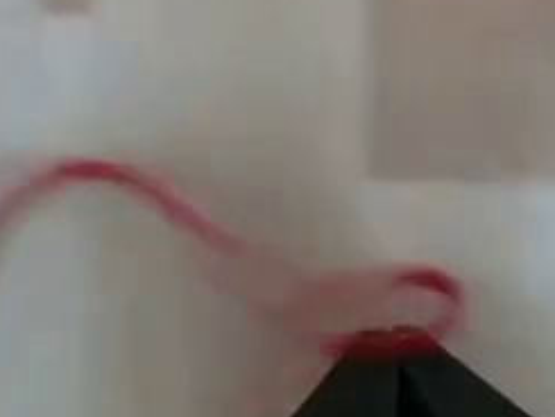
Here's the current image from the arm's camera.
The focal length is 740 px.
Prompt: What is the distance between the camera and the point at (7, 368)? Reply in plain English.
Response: Estimated at 5 in.

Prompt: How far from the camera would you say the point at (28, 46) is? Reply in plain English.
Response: It's about 5 in away.

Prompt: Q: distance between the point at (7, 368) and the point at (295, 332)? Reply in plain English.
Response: Around 2 in.

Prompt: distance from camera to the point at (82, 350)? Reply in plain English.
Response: About 4 in.

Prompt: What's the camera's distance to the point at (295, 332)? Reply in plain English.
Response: 4 in.

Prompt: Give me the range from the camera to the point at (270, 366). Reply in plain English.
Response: 4 in.

